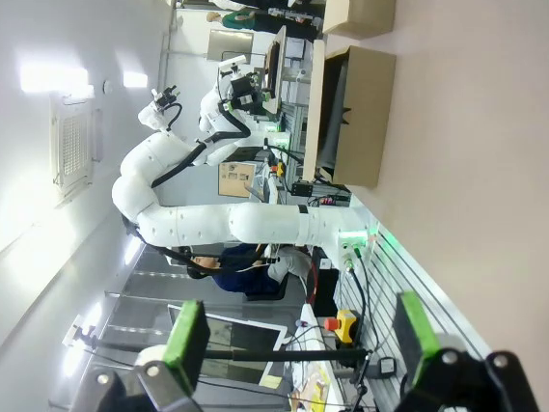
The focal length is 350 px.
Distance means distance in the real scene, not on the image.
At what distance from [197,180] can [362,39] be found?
3.97 meters

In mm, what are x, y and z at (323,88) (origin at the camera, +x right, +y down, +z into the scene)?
(113, -273, 766)

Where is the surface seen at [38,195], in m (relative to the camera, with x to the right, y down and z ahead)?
(-1.781, -0.087, 2.196)

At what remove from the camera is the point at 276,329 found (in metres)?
0.98

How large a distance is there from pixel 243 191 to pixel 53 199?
1848mm

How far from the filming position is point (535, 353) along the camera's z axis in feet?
0.71

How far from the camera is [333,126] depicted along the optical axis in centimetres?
64.8

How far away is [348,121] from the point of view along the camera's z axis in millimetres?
594

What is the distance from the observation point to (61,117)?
2416mm

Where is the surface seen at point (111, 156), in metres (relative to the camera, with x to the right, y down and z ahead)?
(-1.828, -0.555, 3.575)

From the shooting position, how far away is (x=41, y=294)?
2.35m

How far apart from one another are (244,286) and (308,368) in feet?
6.24

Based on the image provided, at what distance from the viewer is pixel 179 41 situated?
16.516 feet

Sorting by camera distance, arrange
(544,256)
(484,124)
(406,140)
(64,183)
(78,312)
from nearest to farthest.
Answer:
1. (544,256)
2. (484,124)
3. (406,140)
4. (64,183)
5. (78,312)

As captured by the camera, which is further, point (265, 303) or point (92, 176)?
point (265, 303)

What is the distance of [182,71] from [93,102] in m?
2.59

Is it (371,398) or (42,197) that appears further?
(42,197)

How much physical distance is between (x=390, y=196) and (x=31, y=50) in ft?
8.42

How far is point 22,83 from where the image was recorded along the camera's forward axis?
72.41 inches

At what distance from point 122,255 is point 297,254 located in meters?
2.50

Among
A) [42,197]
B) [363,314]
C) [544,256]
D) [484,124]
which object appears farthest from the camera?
[42,197]

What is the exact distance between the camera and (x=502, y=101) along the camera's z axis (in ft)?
0.94

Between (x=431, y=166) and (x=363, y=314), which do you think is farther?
(x=363, y=314)
